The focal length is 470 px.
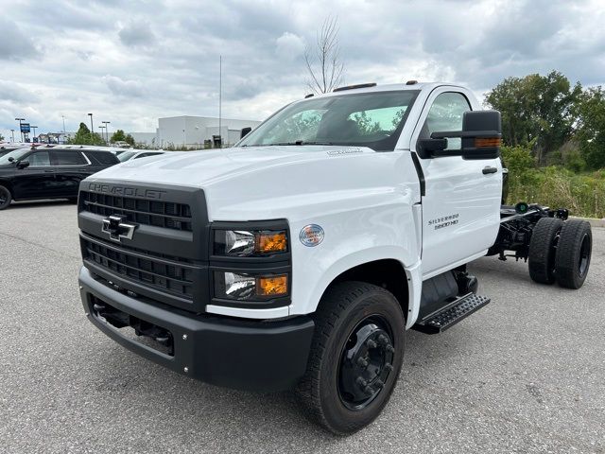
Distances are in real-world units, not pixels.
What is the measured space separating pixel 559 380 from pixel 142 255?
286 cm

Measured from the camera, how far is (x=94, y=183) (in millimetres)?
2803

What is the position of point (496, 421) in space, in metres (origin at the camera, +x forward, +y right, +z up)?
(2.74, 1.13, -1.13)

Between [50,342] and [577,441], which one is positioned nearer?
[577,441]

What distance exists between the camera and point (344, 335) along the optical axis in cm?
239

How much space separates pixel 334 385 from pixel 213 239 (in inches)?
39.0

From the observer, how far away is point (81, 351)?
3.65 meters

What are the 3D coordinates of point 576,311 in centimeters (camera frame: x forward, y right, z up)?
(466, 271, -84)

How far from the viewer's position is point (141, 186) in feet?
7.87

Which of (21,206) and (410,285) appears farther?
(21,206)

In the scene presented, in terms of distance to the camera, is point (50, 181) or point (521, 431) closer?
point (521, 431)

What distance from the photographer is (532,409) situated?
2875 mm

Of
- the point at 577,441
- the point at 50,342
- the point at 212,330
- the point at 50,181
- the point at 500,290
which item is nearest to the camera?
the point at 212,330

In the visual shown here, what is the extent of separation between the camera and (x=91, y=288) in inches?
112

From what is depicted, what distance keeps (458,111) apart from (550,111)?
64861 mm

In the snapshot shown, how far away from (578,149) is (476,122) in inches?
2493

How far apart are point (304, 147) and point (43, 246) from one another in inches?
245

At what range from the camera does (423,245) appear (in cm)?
310

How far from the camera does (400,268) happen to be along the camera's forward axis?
114 inches

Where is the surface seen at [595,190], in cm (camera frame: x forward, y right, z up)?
(1127, 701, 87)

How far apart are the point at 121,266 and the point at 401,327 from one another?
5.39 ft

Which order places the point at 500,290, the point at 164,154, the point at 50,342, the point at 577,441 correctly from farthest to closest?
1. the point at 500,290
2. the point at 50,342
3. the point at 164,154
4. the point at 577,441

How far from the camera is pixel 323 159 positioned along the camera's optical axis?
8.20 feet
